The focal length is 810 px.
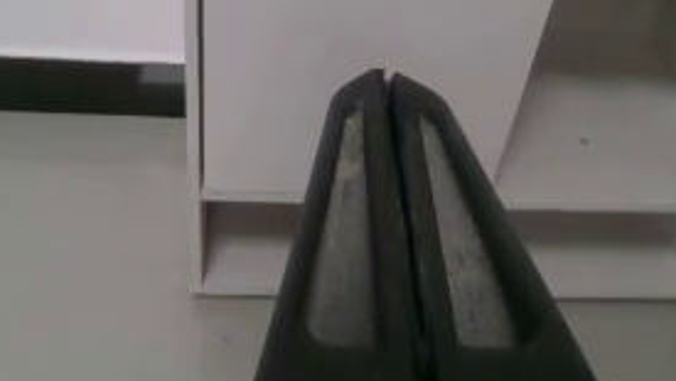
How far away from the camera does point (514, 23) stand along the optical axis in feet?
1.883

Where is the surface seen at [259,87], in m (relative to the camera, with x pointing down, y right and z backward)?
(-0.076, -0.058, -0.581)

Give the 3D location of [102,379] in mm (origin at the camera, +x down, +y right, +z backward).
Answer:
(164, -207, -708)

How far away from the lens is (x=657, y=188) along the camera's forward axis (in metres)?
0.756

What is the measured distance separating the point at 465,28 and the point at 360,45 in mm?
77

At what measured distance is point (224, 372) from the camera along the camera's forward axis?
72.9 cm

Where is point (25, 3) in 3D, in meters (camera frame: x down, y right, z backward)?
(-0.200, -0.333, -0.835)

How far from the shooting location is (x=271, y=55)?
56.2 centimetres

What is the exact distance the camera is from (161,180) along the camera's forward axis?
86.5 cm

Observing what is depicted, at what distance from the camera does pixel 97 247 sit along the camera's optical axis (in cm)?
80.2

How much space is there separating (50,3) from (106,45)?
75 mm

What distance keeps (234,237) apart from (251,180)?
17.2 cm

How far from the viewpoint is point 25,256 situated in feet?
2.578

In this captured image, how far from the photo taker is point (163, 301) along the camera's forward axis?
30.28 inches

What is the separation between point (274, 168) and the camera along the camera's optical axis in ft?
2.111

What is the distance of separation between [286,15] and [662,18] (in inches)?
21.29
